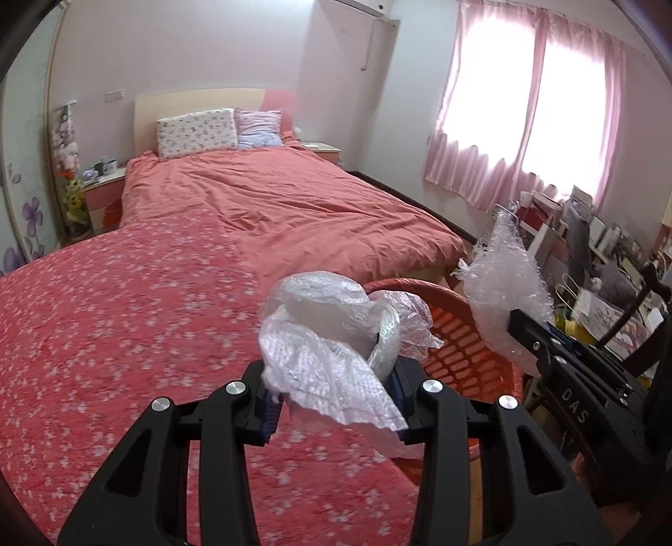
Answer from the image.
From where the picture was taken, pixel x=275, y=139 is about 201.4 cm away.
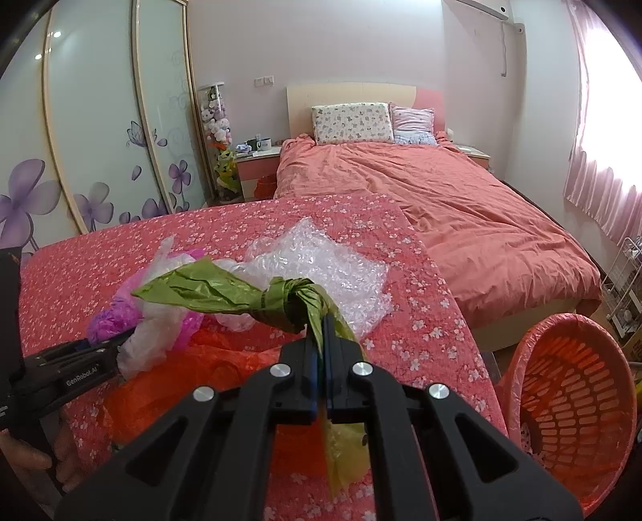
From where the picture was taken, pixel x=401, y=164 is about 142.4 cm away.
